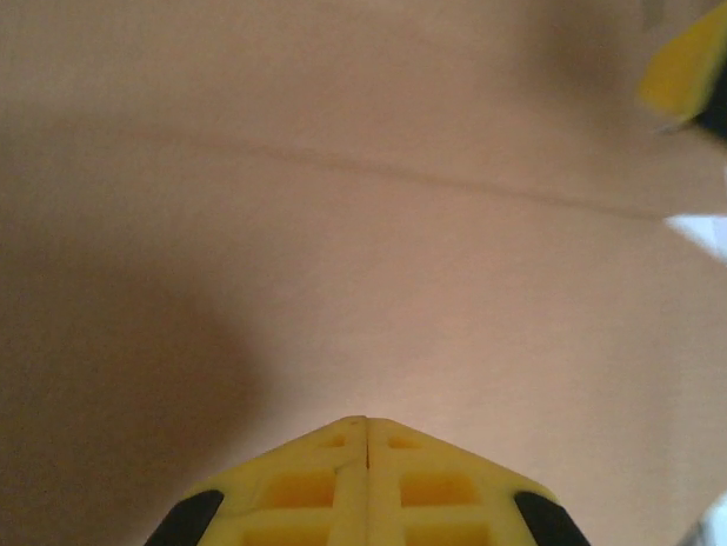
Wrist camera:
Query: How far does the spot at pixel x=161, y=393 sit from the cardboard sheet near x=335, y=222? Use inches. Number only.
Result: 2.5
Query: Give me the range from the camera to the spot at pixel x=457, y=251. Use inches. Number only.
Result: 6.2
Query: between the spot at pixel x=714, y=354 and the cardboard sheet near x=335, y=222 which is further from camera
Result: spot at pixel x=714, y=354
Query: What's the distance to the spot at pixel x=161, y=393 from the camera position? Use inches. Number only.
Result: 4.2
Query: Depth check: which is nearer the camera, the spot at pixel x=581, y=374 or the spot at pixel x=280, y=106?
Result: spot at pixel x=280, y=106
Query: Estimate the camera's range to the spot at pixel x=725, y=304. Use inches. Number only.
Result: 10.7
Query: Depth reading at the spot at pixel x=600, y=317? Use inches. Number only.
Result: 7.9
